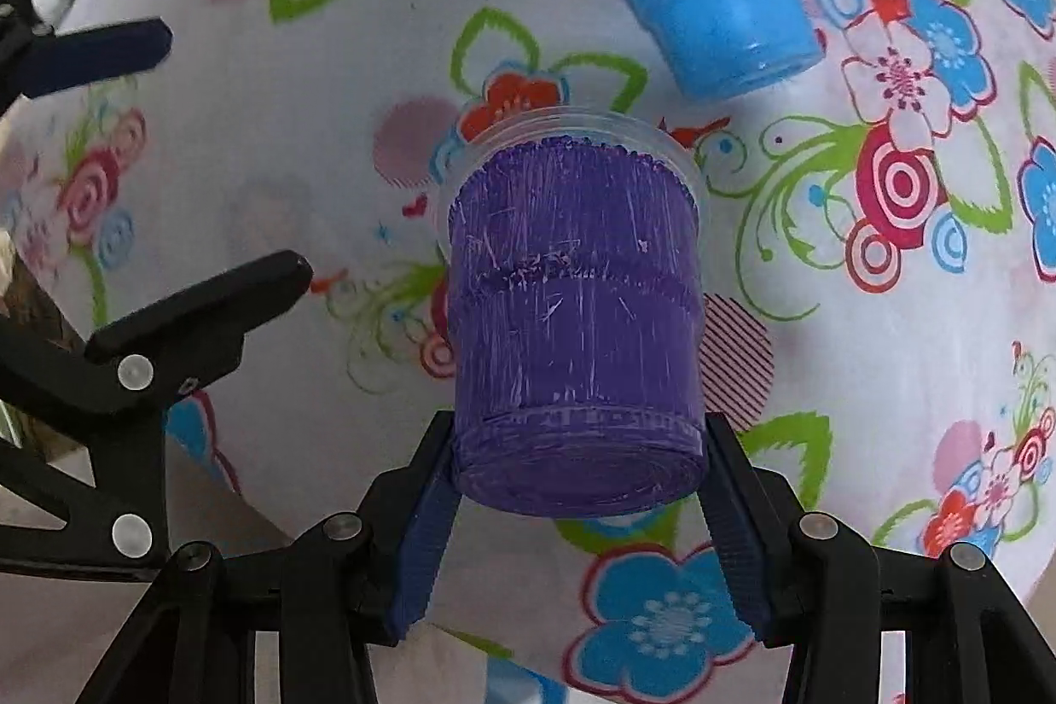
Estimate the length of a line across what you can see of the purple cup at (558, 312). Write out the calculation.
True size ≈ 5.6 cm
Edges: (447, 313), (702, 312)
Size in the image = √((702 - 447)² + (313 - 312)²) = 255 px
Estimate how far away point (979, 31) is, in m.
0.212
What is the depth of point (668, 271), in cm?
11.0
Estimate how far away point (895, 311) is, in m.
0.196
